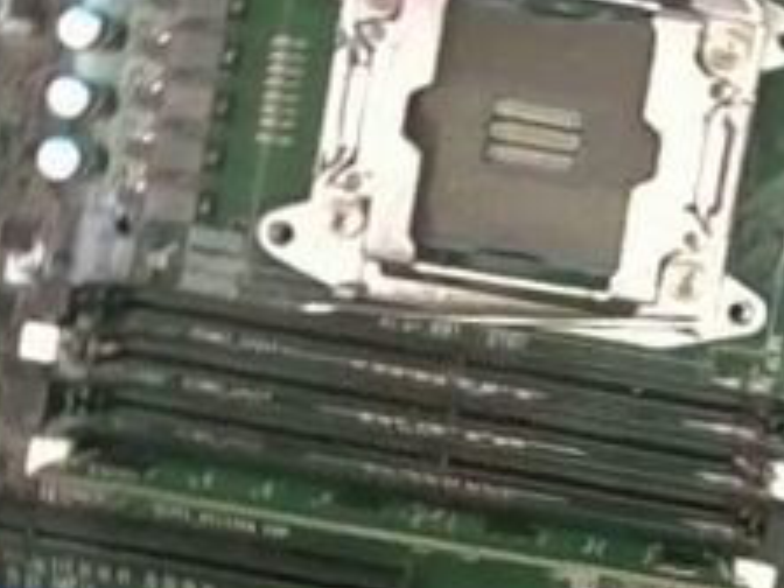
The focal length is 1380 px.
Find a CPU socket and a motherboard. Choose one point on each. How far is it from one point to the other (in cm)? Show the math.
CPU socket: pixel (537, 110), depth: about 27.6 cm
Motherboard: pixel (428, 141), depth: about 27.6 cm
Gap across the image: about 2.3 cm
Depth gap = 27.6 - 27.6 = 0.0 cm
Straight-line distance = sqrt(gap across the image^2 + depth gap^2) = sqrt(2.3^2 + 0.0^2) = 2.3 cm
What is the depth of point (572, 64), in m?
0.276
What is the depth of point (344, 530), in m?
0.283
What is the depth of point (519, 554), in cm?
28.1
